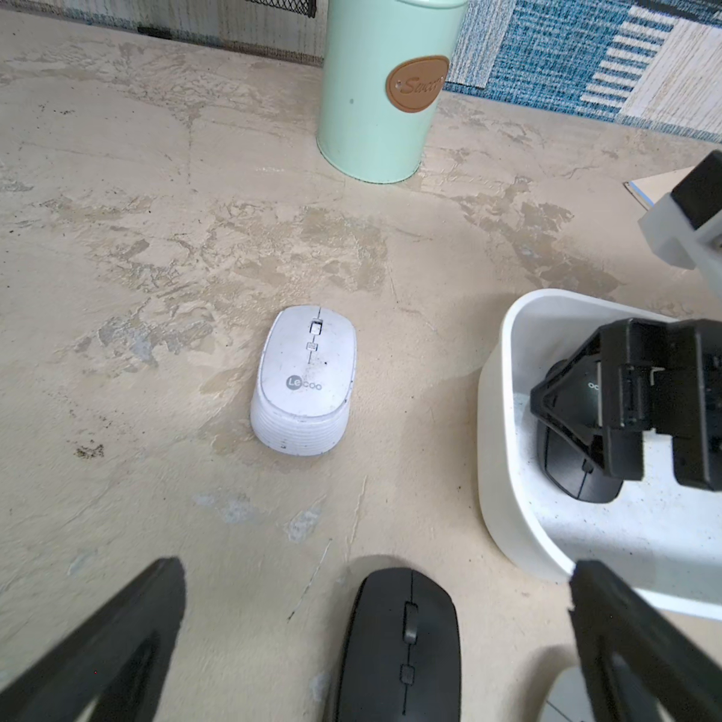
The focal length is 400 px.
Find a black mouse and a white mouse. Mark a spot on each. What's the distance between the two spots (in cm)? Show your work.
Black mouse: at (398, 680), depth ≈ 17.4 cm
White mouse: at (301, 397), depth ≈ 22.4 cm
Offset in the image plane ≈ 12.0 cm
Depth offset = 22.4 − 17.4 = 5.0 cm
Distance = √(offset in the image plane² + depth offset²) = √(12.0² + 5.0²) = 13.0 cm
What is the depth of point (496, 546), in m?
0.236
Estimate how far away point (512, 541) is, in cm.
20.5
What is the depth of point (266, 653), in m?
0.190
